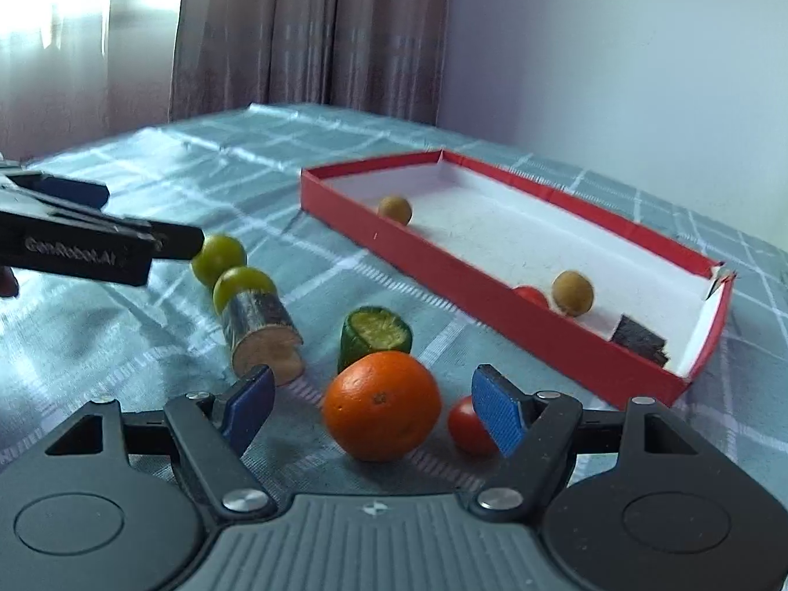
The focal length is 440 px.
If the arm drove the camera straight at either of the golden-brown round fruit at 573,292 or the orange at 383,404 at the same speed, which would leave more time to stop before impact?
the golden-brown round fruit
In the camera's image, would moving the golden-brown round fruit at 573,292 straight to the left head it toward the orange at 383,404?
yes
If the image is covered over from the top downward, is the golden-brown round fruit at 573,292 hidden before the red tomato at 470,435?
yes
If a vertical crop line were drawn between the orange at 383,404 and the golden-brown round fruit at 573,292, which side, right or left, should you keep to retain the orange at 383,404?
left
Would the lens need a longer focus distance for the golden-brown round fruit at 573,292 than for the orange at 383,404?
yes
